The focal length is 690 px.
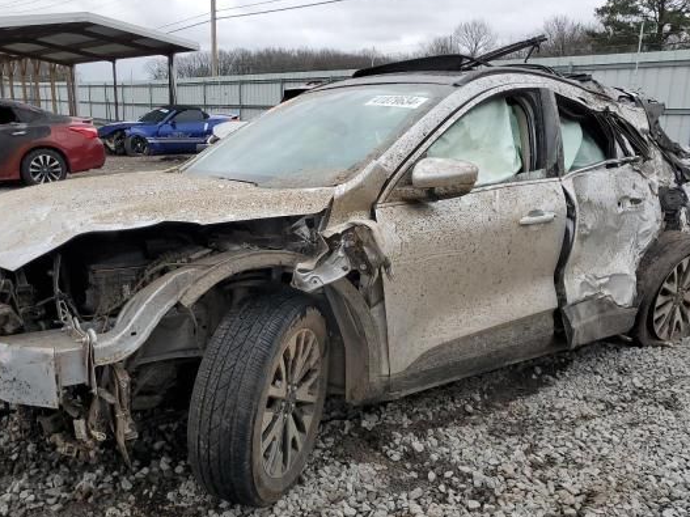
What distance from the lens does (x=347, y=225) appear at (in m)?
2.63

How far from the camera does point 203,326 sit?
2707 mm

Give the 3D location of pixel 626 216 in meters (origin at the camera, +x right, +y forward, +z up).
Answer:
(1.65, 4.09, 0.24)

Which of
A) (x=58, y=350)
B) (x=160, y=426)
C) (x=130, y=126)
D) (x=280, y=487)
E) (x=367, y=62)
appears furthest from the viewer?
(x=367, y=62)

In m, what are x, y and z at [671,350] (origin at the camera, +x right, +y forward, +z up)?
(2.10, 4.48, -0.59)

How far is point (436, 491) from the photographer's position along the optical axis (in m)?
2.80

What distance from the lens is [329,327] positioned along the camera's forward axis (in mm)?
2915

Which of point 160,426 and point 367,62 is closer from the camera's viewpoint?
point 160,426

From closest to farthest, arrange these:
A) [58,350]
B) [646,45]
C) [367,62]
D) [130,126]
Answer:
1. [58,350]
2. [130,126]
3. [646,45]
4. [367,62]

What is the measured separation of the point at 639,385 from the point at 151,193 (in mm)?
2911

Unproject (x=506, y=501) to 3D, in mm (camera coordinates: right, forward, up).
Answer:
(642, 2737, -971)

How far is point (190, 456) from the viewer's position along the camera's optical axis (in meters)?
2.45

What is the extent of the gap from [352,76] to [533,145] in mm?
1227

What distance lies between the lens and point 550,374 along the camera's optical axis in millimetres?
4065

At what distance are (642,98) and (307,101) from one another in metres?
2.53

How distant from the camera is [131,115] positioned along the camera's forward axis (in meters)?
32.8

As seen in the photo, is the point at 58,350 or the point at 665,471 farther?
the point at 665,471

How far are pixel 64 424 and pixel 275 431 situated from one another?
78 cm

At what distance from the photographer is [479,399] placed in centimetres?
367

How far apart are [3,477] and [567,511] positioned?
2.27 m

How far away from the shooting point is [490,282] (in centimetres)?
326

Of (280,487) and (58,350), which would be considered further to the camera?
(280,487)

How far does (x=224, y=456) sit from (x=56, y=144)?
34.2 ft
